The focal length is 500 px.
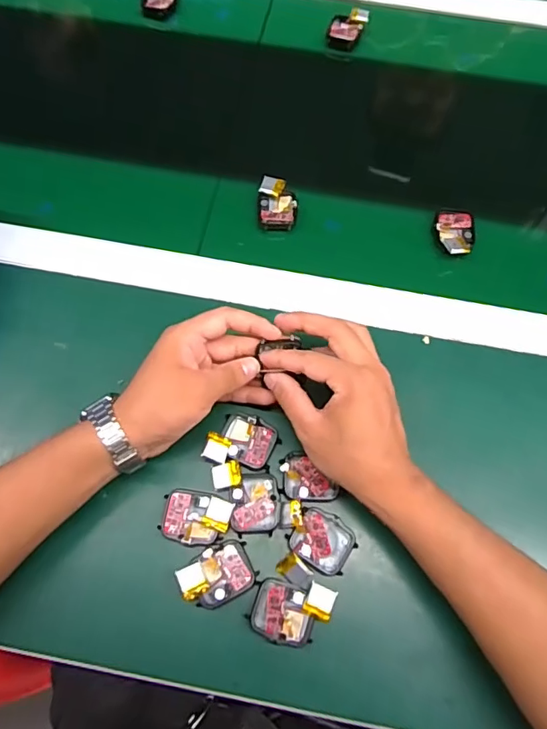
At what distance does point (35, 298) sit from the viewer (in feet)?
1.567

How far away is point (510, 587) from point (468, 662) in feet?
0.258

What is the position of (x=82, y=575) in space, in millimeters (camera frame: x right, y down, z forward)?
(-141, 156, 367)

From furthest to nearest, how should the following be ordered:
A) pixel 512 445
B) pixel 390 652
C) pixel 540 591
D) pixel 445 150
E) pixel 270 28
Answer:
pixel 445 150
pixel 270 28
pixel 512 445
pixel 390 652
pixel 540 591

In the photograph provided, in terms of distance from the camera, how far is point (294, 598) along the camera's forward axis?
1.165ft

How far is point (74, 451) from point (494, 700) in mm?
328

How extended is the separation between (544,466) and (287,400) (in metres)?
0.225

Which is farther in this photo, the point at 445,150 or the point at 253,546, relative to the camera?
the point at 445,150

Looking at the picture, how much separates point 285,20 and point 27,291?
0.432 meters

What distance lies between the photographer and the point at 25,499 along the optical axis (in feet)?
1.058

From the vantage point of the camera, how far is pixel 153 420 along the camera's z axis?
34.0cm

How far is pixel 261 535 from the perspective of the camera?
381 mm

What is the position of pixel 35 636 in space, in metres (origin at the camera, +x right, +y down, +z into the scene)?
(-0.168, 0.192, 0.352)

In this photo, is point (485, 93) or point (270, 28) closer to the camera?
point (270, 28)

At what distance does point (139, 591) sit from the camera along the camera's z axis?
1.213 feet

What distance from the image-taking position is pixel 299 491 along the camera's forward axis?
0.382 metres

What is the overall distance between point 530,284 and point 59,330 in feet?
1.518

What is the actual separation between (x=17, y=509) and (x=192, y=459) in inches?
4.88

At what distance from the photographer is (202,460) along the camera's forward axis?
0.387 m

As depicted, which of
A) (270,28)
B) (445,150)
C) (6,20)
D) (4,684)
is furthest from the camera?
(445,150)

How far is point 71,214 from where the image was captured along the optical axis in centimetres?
47.8

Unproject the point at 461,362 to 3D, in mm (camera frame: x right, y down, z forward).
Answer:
(164, -2, 434)

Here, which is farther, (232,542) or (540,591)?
(232,542)
